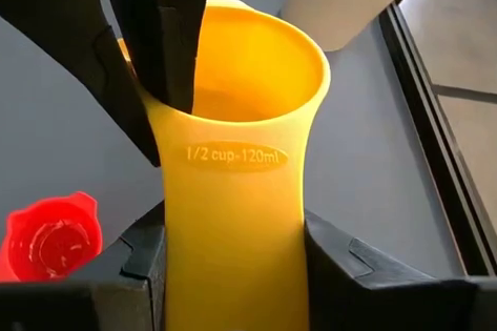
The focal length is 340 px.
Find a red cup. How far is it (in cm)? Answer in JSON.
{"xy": [53, 242], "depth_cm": 23.7}
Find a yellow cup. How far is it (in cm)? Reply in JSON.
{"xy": [232, 146], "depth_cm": 9.0}
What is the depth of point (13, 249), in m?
0.222
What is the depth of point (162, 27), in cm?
8.7
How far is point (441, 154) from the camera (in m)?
0.352
